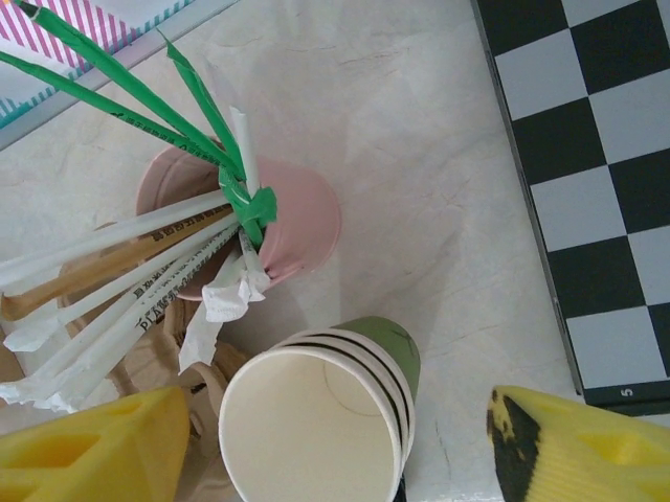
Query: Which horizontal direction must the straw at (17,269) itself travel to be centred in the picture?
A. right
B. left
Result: A. right
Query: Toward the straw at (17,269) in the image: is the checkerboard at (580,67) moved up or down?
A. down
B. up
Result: A. down
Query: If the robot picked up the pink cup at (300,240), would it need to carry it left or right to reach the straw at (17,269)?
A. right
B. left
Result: B. left
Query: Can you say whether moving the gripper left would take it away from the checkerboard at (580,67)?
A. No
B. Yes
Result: B. Yes
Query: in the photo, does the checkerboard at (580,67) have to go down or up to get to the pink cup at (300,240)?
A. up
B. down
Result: B. down
